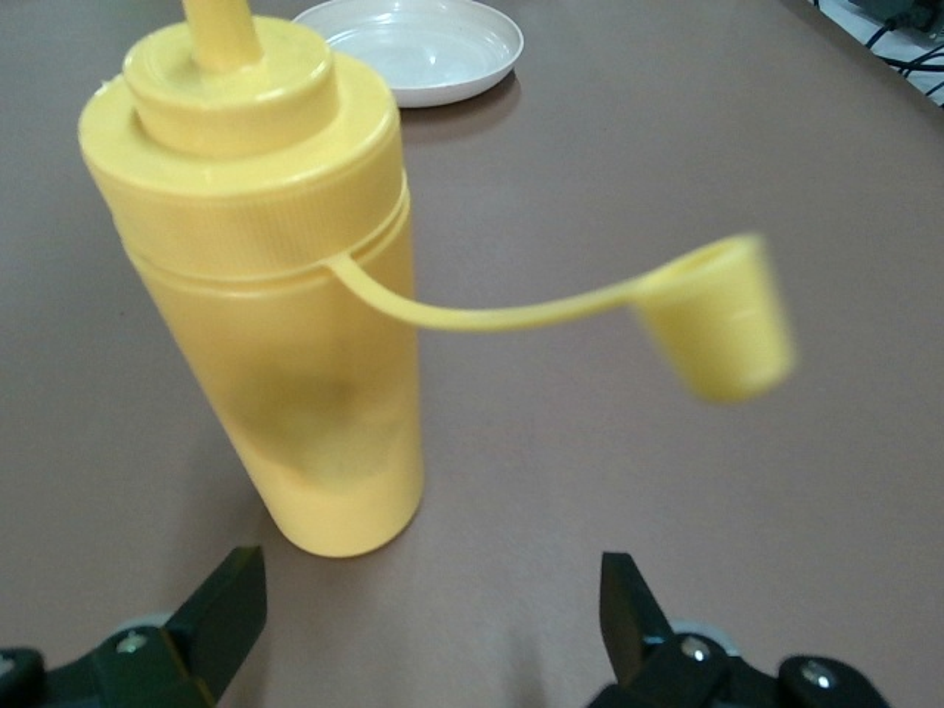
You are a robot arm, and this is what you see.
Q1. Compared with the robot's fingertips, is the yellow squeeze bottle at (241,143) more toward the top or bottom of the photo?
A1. top

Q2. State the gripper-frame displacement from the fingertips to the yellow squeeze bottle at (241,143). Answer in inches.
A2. 1.2 in left / 4.1 in up / 2.1 in back

